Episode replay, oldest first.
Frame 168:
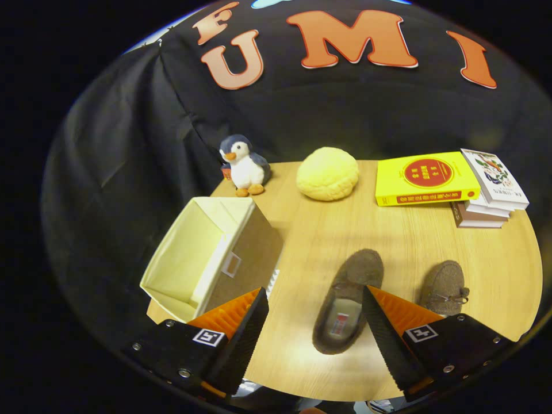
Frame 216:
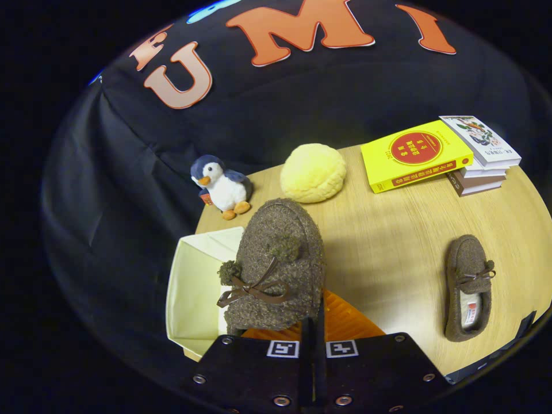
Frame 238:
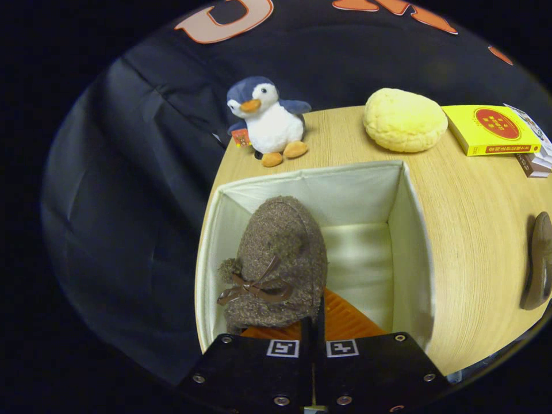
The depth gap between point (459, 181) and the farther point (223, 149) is 58.9cm.
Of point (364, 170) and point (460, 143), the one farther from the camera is point (460, 143).
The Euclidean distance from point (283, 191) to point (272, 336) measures 16.0cm.
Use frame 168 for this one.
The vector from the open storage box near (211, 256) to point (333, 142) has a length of 60.4cm.
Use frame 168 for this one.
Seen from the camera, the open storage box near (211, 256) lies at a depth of 48.1cm.
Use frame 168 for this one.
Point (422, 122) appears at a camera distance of 40.4cm.
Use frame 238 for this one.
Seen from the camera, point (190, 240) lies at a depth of 80.8cm.
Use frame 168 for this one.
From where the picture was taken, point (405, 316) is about 7.0cm away.
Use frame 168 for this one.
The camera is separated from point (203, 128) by 90.0cm.
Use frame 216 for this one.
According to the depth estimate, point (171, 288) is 31.2cm from the camera.
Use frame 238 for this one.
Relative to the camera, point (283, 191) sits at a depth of 20.4cm.
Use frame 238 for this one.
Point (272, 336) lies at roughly 7.6cm from the camera.
